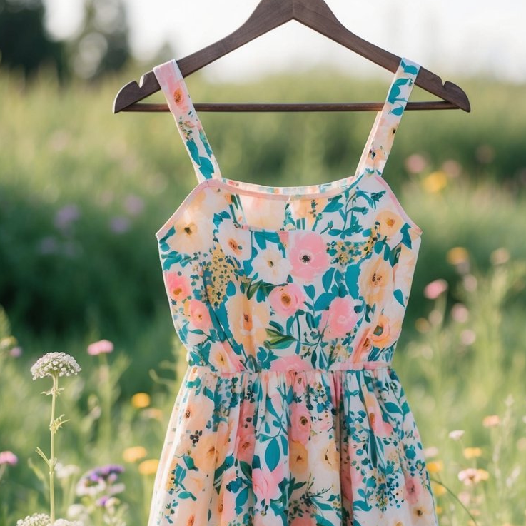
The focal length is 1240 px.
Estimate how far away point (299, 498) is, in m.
1.57
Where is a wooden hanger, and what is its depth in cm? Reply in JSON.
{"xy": [269, 20], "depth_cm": 153.7}
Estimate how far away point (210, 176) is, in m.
1.55
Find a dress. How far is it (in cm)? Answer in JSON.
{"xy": [290, 485], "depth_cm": 157.4}
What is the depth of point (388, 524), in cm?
155.5
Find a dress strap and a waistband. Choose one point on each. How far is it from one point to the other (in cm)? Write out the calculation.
Dress strap: at (186, 120), depth ≈ 155.0 cm
Waistband: at (295, 370), depth ≈ 155.7 cm
Difference in the image plane ≈ 34.1 cm
Depth difference = 155.7 - 155.0 = 0.7 cm
Total distance = sqrt(difference in the image plane^2 + depth difference^2) = sqrt(34.1^2 + 0.7^2) = 34.1 cm
